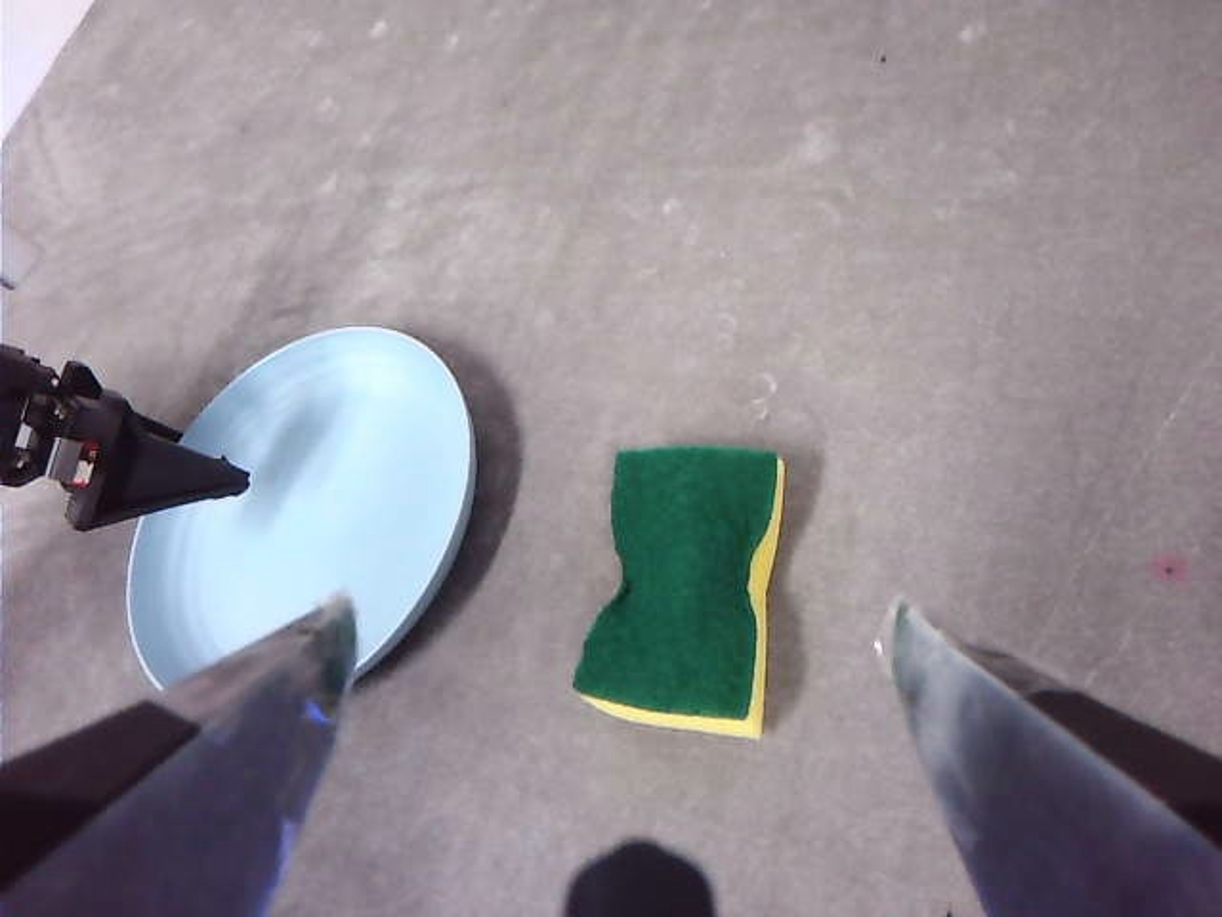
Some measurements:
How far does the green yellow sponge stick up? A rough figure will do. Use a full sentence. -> As it sits, the green yellow sponge is 4 cm tall.
